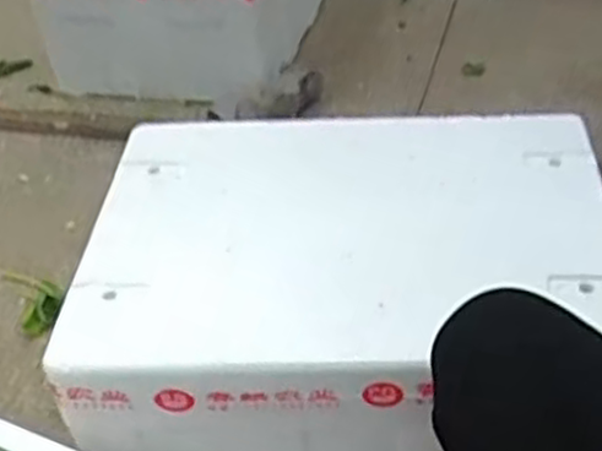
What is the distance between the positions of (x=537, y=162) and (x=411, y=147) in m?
0.152

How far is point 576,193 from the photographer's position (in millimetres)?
994

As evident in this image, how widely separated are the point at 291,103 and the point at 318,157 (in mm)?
571

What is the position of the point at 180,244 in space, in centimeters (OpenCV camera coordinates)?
(-13.2, 2.2, 97.4)

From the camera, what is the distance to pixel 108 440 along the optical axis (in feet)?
2.903

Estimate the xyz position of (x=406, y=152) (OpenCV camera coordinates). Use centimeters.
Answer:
(12.7, -8.7, 105.1)

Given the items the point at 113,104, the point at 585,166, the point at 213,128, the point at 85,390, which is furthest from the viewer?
the point at 113,104

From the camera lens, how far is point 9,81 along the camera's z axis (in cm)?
184.7

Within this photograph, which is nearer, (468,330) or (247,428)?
(468,330)

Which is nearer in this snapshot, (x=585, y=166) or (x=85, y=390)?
(x=85, y=390)

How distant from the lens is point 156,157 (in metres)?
1.076

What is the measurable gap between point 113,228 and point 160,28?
808 mm

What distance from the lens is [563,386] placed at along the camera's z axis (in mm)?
602

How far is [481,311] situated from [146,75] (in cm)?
135.2

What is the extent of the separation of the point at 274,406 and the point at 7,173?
2.981 ft

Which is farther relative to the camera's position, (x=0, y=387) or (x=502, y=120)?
(x=0, y=387)

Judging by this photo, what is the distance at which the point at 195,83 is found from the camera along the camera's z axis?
6.076 feet

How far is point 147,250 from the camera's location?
37.39 inches

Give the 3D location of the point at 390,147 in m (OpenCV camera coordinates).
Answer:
(0.108, -0.093, 1.052)

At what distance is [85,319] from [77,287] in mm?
62

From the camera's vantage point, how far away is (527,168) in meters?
1.014

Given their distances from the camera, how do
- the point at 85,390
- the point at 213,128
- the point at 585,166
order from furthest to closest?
the point at 213,128 > the point at 585,166 > the point at 85,390

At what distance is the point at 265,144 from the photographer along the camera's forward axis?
3.539 ft
